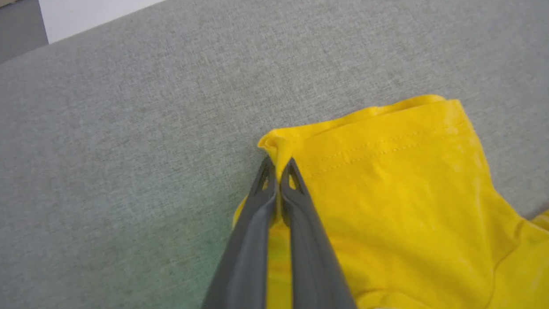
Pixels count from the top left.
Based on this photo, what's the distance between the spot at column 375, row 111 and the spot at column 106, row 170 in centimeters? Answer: 13.3 centimeters
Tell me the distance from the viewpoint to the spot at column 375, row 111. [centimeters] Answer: 10.8 centimeters
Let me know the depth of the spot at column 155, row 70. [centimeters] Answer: 10.5 centimeters
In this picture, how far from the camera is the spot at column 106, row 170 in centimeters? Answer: 9.9 centimeters
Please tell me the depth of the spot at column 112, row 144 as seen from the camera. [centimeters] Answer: 10.0 centimeters
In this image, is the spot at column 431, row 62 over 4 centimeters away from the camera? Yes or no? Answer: Yes
